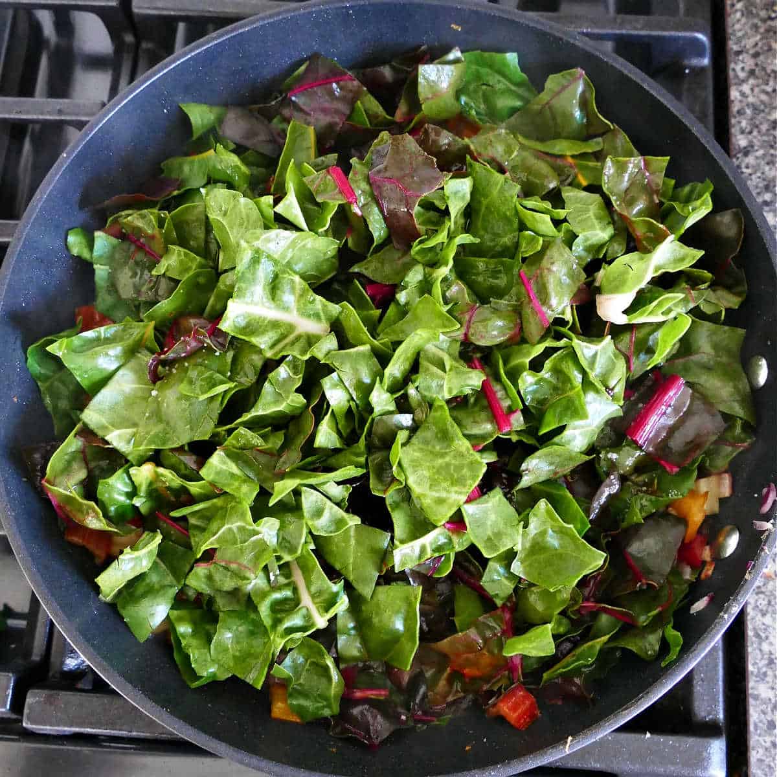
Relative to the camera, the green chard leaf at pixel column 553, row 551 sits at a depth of 46.9 cm.
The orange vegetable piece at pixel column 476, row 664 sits 48.2 cm from the camera.
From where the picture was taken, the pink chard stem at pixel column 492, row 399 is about 47.3 cm away.
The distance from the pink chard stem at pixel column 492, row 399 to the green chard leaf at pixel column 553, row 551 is 6.4 cm.
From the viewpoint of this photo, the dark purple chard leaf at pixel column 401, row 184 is 47.9 cm away.
